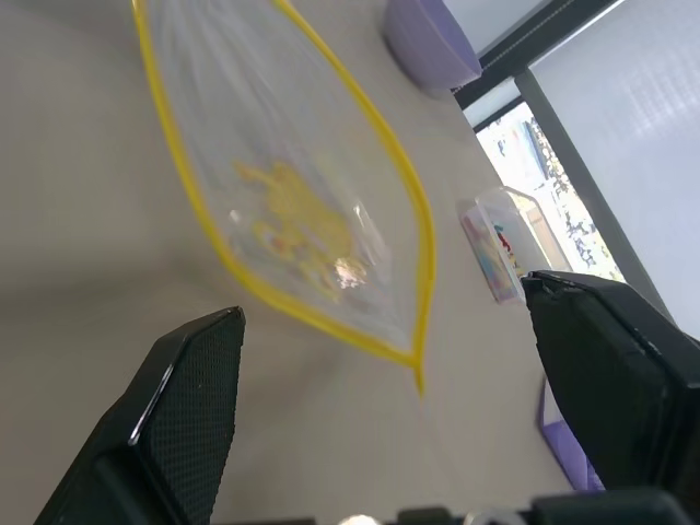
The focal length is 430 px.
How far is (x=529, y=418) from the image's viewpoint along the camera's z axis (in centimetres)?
31.4

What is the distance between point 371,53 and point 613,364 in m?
0.387

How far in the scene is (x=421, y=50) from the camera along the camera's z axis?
1.367 ft

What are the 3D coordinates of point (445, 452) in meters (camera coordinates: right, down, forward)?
(0.050, 0.094, 0.215)

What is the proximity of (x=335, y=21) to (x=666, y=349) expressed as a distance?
372 millimetres

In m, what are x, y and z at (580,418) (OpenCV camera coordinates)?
(0.041, 0.027, 0.076)

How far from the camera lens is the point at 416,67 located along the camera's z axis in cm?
43.1

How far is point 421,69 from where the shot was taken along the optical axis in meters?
0.428

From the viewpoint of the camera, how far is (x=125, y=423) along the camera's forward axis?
6.0 cm

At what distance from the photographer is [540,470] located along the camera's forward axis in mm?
291

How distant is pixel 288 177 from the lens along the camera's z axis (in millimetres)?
216

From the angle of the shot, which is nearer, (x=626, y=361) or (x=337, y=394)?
(x=626, y=361)

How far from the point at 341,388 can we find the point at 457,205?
10.34 inches

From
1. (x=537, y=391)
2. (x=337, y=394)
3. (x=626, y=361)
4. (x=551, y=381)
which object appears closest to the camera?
(x=626, y=361)

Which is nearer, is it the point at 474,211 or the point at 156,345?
the point at 156,345

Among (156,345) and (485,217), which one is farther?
(485,217)

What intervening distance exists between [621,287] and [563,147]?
758 millimetres

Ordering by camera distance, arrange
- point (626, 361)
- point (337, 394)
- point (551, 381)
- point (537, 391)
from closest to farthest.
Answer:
point (626, 361), point (551, 381), point (337, 394), point (537, 391)

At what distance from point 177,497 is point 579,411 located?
0.068 m

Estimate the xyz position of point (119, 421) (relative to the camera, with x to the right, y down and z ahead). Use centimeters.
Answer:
(-3.2, 2.3, 6.1)

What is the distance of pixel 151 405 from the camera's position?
0.062 meters

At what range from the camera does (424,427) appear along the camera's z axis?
0.689ft

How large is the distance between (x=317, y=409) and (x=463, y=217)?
0.878ft
